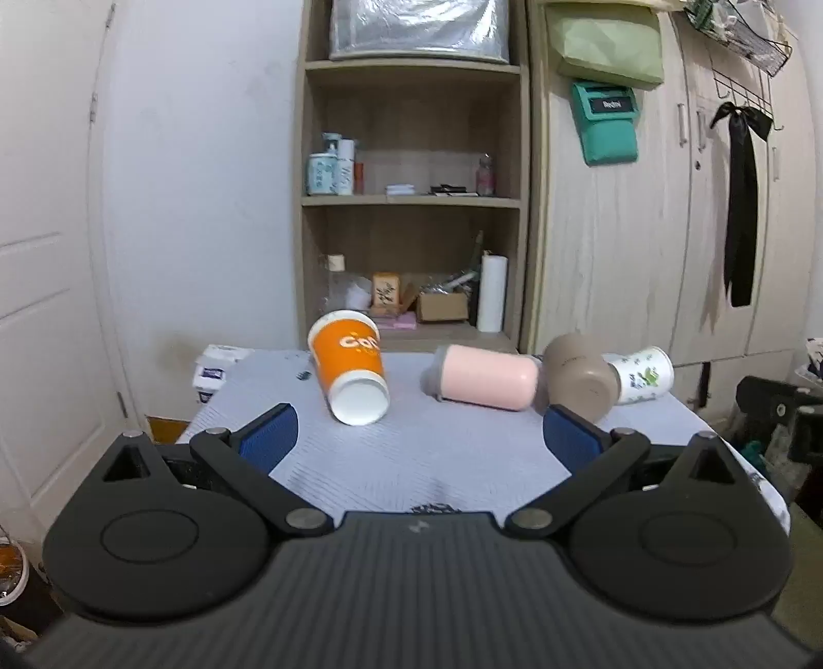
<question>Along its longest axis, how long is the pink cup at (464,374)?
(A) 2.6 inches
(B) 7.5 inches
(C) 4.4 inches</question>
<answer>C</answer>
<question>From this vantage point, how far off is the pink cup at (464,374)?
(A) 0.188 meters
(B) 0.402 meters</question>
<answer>B</answer>
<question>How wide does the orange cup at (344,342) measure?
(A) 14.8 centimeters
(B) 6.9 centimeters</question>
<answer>B</answer>
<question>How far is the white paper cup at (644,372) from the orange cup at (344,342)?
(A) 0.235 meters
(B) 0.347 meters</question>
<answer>B</answer>
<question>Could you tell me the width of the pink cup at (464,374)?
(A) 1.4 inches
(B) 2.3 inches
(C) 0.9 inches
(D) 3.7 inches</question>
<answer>B</answer>
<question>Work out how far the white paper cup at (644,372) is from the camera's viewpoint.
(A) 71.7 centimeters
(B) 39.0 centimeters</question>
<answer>B</answer>
